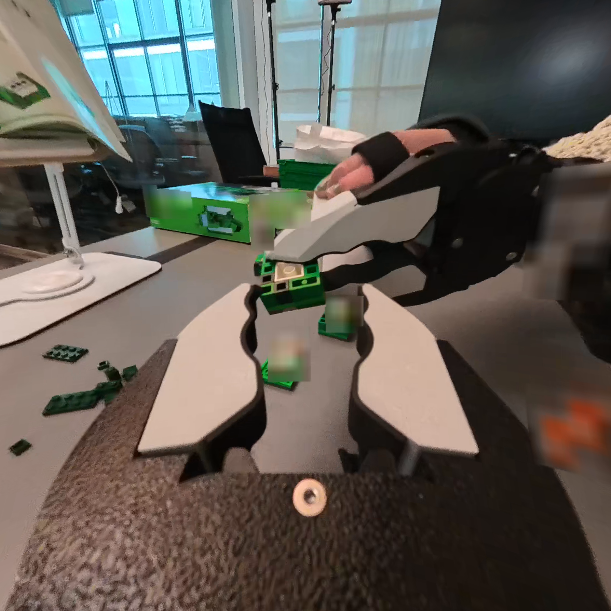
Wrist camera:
(1) Tell me the distance from the viewpoint to pixel <532, 578>.
Options: 4.1 cm | 2.5 cm
Solution: 4.1 cm
(2) Depth to pixel <133, 164>, please.
Options: 316.2 cm | 561.0 cm
Solution: 316.2 cm
(3) Which has the larger distance to the camera, pixel <243, 413> or pixel <22, 231>?
Options: pixel <22, 231> | pixel <243, 413>
Solution: pixel <22, 231>
(4) Distance between pixel <22, 231> and pixel <106, 78> please
Options: 701.5 cm | 1356.1 cm | 362.9 cm
Solution: 362.9 cm
